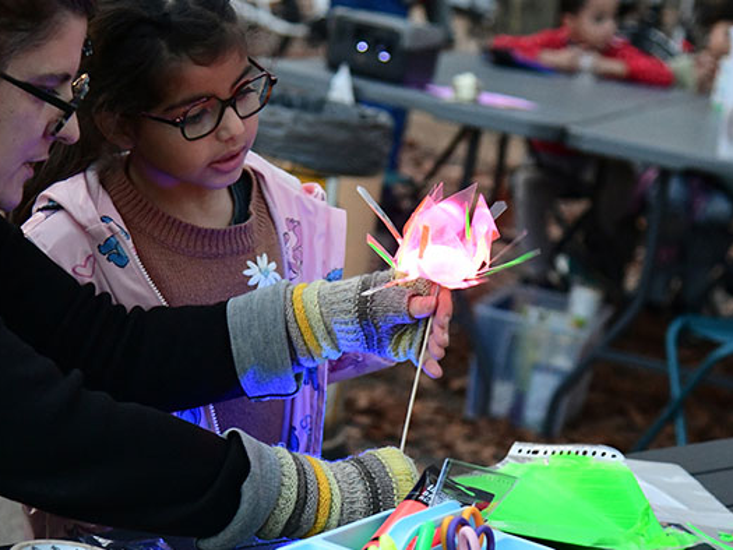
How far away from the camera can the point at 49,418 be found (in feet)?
3.56

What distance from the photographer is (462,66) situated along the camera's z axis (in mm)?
5164

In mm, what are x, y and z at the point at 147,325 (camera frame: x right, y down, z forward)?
(-322, 75, 1578)

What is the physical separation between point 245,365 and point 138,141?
480 millimetres

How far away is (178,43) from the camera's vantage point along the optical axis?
5.63 feet

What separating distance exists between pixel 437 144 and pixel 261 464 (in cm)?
804

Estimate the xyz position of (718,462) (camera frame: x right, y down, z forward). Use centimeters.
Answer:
(55, 29, 171)

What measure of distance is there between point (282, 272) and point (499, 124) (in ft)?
6.87

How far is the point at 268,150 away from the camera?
3137mm

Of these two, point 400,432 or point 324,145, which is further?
point 400,432

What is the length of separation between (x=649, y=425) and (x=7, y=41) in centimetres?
365

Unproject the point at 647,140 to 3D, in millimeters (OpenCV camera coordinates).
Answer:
(988, -475, 3852)

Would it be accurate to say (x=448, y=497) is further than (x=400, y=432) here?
No

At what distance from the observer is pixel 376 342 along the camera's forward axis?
1.54 metres

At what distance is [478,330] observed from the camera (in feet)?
13.7

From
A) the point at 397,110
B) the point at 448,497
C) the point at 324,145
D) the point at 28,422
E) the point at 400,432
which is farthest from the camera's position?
the point at 397,110

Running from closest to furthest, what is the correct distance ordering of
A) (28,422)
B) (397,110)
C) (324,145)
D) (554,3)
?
1. (28,422)
2. (324,145)
3. (397,110)
4. (554,3)

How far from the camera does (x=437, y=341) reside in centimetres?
150

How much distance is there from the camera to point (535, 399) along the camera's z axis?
4.16m

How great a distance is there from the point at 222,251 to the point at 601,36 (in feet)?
13.7

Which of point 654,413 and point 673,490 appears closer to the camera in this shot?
point 673,490

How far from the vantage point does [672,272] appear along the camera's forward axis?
5.26 m

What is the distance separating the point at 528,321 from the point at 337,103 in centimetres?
127
